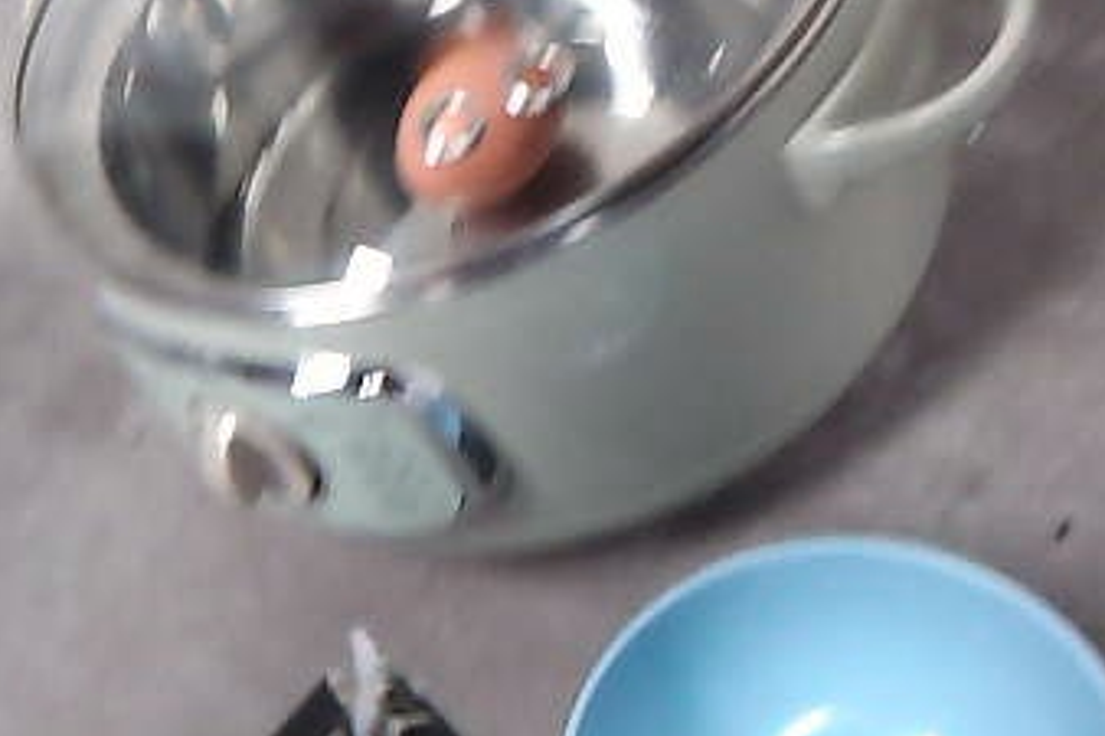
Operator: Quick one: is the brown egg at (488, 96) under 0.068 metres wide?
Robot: Yes
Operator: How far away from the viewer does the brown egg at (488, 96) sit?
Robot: Approximately 32.8 centimetres
